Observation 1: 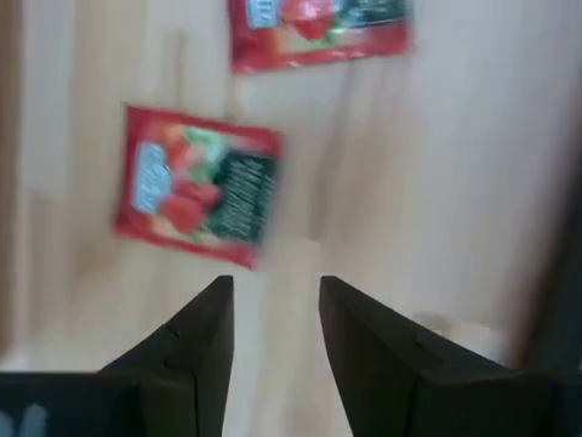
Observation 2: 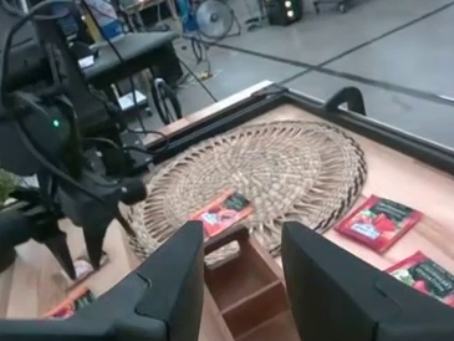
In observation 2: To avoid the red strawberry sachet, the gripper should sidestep left.
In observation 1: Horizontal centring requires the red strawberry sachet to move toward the right.
